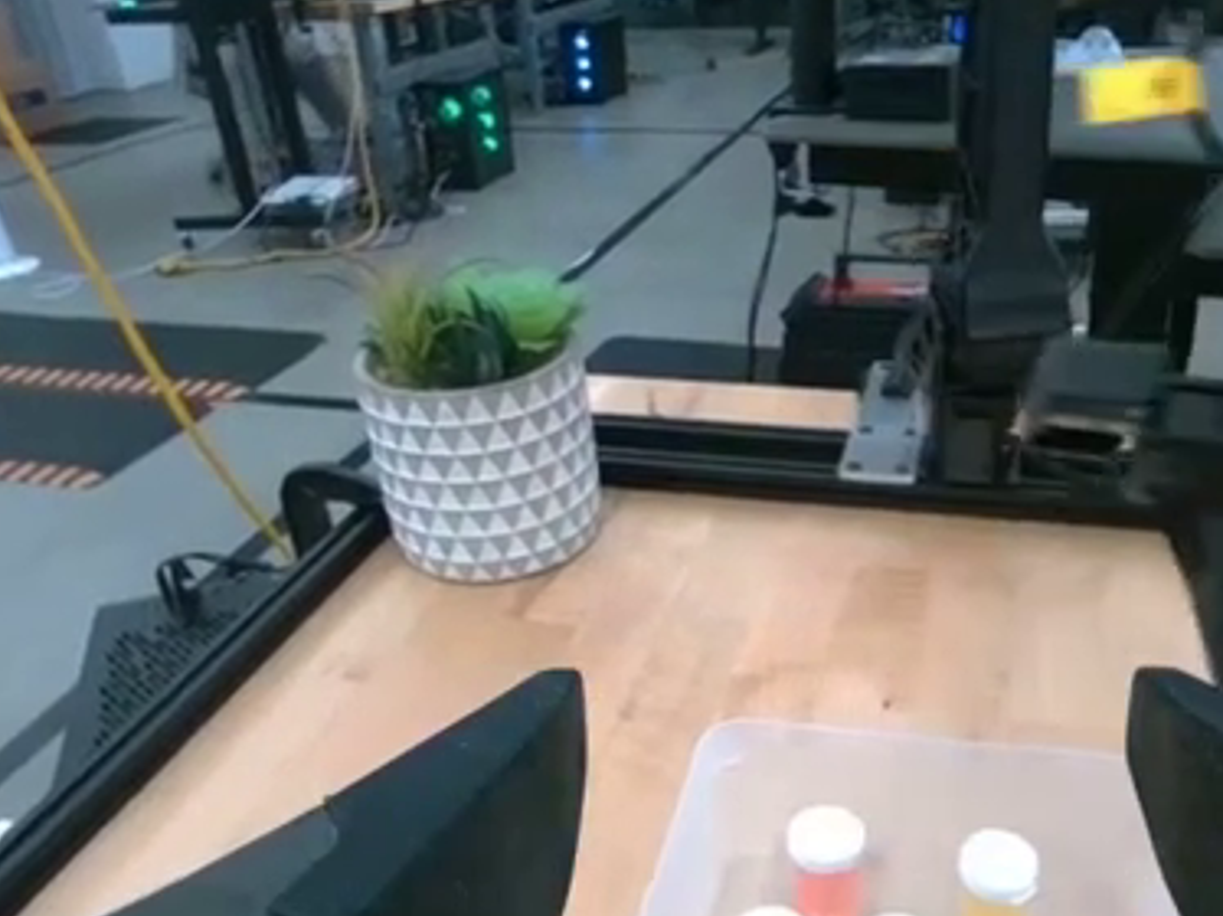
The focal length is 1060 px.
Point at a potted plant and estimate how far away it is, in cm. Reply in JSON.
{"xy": [472, 368], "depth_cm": 57.1}
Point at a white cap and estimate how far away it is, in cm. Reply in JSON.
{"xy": [1002, 865], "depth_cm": 36.2}
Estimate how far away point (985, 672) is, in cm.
54.8
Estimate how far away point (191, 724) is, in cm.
52.2
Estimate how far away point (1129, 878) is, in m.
0.429
